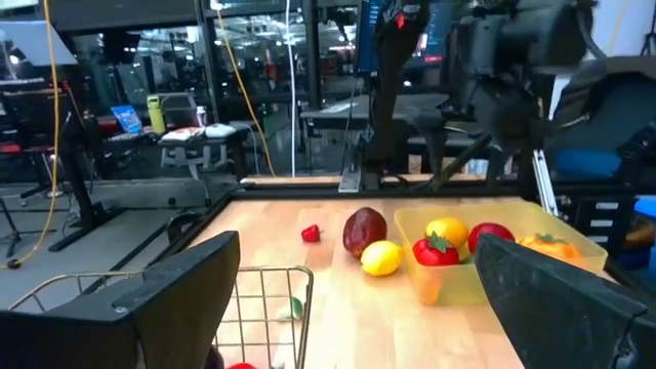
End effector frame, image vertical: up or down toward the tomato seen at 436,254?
Needs to go down.

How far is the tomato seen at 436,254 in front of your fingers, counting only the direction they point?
Looks like 30.9 centimetres.

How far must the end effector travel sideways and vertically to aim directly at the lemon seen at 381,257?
6.6 centimetres to the right and 21.9 centimetres down.

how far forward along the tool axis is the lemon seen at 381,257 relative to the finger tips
Around 34.6 centimetres to go.

